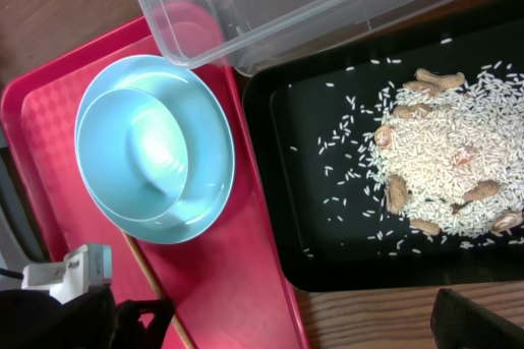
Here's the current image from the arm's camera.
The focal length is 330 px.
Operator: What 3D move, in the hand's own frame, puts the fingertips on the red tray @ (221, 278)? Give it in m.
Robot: Move 0.057 m left, 0.167 m down and 0.204 m forward.
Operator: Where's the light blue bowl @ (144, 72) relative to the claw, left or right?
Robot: From what I can see, left.
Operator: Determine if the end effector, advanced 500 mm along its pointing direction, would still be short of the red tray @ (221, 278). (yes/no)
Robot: no
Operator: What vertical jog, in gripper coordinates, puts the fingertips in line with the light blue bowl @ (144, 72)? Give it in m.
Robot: It's 0.036 m up.
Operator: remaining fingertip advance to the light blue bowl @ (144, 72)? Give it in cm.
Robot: That'd be 25.5 cm.
